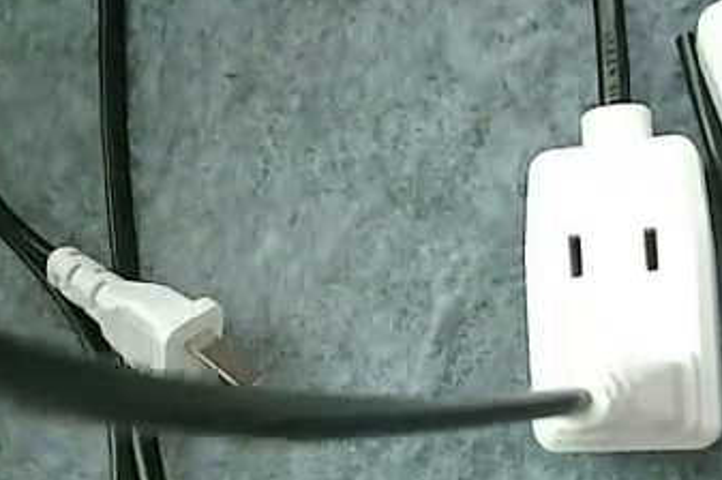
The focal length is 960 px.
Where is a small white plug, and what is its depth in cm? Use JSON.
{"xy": [170, 335], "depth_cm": 17.3}
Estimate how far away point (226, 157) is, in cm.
19.6
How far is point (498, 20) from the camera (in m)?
0.179
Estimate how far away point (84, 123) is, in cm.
20.7
